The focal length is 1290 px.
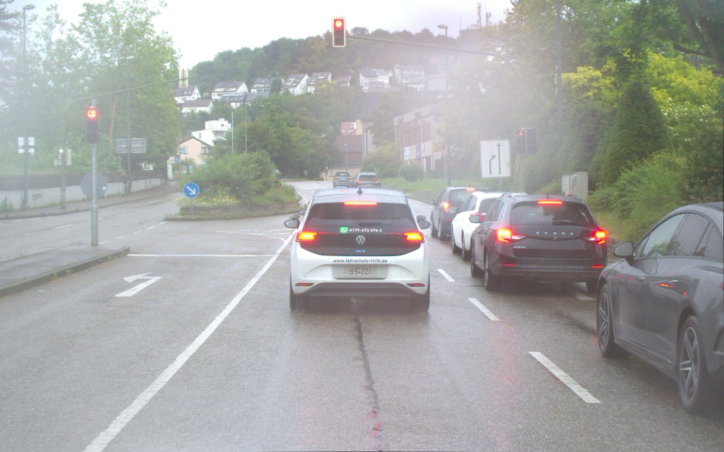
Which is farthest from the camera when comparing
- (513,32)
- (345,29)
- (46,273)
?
(513,32)

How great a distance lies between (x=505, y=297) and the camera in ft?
62.1

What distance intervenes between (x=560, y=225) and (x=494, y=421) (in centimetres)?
1028

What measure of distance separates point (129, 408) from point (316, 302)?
6.52 metres

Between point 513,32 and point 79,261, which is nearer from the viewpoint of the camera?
point 79,261

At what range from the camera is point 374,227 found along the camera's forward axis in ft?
51.0

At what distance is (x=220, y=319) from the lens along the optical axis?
15.1 m

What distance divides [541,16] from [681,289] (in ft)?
209

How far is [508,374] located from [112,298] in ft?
26.8

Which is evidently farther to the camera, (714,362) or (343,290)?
(343,290)

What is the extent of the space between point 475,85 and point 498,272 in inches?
1986

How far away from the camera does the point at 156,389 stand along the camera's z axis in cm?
1019

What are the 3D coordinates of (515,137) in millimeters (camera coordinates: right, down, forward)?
(6524, -3503, 54084)

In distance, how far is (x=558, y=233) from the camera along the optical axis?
734 inches

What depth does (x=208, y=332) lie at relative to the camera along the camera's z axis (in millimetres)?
13952

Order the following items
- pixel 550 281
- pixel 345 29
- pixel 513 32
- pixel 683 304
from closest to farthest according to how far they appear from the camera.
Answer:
pixel 683 304 → pixel 550 281 → pixel 345 29 → pixel 513 32

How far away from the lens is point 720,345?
843 cm

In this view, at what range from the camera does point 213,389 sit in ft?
33.3

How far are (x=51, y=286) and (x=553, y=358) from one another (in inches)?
403

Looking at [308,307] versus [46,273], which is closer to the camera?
[308,307]

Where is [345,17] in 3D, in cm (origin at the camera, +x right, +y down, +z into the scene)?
(-44, -663, 4226)

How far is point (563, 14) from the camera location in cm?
6564

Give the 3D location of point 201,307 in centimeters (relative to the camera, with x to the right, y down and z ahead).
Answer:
(-207, 112, 1690)
